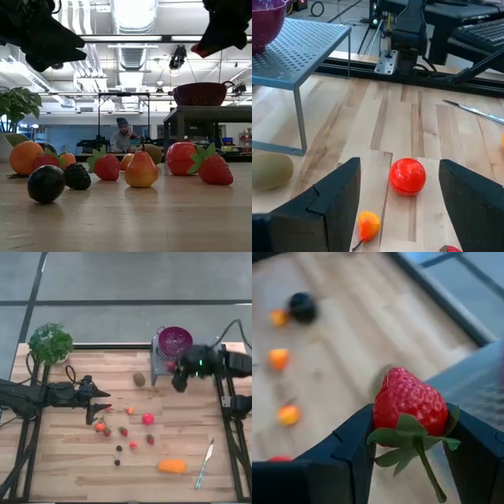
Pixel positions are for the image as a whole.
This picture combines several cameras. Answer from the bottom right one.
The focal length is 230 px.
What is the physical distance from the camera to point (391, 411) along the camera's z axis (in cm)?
8.5

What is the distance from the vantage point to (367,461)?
0.270ft

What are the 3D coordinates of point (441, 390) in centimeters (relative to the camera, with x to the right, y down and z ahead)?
(6.5, 1.3, 23.2)

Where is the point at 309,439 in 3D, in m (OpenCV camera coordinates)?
(-0.103, 0.094, 0.354)

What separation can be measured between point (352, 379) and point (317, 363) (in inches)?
2.87

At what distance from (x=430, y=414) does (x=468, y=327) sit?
389 mm

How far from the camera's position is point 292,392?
0.392 meters

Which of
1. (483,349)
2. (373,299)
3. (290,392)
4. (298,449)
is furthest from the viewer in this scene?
(373,299)

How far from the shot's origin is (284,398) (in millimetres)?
388

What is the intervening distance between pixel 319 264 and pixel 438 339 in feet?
1.110

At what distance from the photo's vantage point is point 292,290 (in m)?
0.507

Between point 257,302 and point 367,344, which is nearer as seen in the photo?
point 367,344

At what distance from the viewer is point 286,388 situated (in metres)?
0.397

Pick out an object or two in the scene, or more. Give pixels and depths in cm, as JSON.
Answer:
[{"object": "red strawberry", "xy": [409, 404], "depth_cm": 8.5}]

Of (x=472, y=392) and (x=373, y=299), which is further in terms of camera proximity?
(x=373, y=299)

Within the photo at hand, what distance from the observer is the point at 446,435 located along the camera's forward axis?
9.5cm

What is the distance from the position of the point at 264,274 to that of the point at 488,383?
1.771 ft

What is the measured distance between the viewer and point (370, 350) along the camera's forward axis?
16.70 inches
